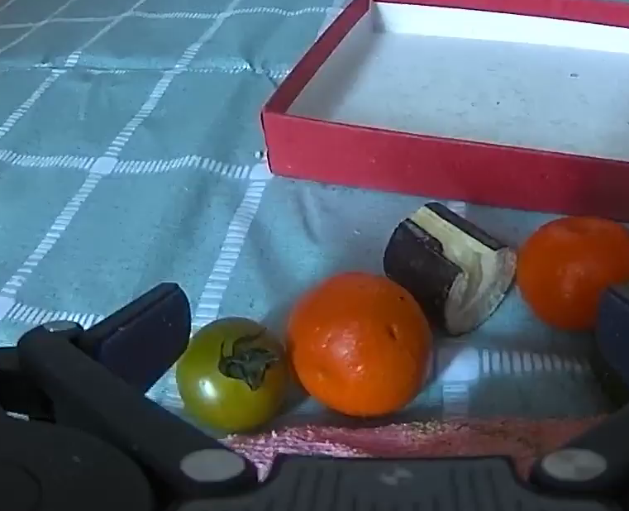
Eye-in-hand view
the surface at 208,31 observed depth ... 423 mm.
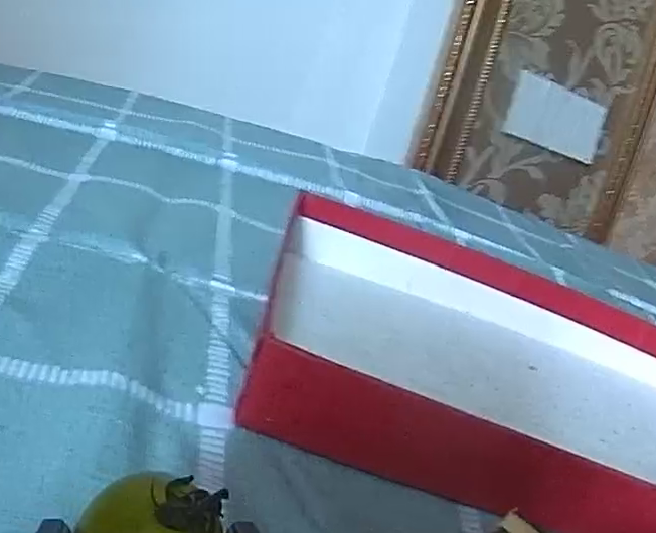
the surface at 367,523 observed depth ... 216 mm.
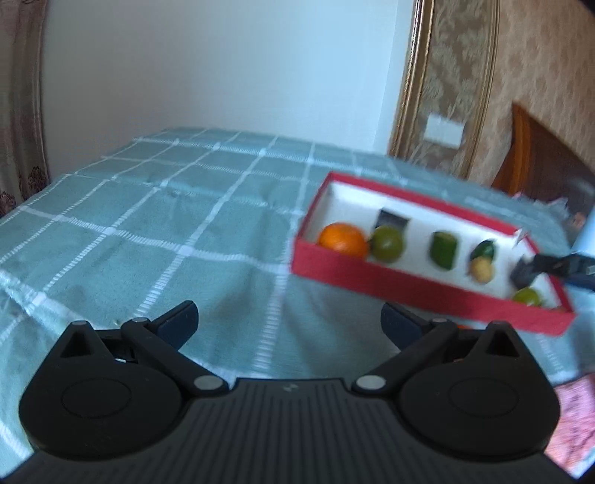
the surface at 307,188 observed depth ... 380 mm.
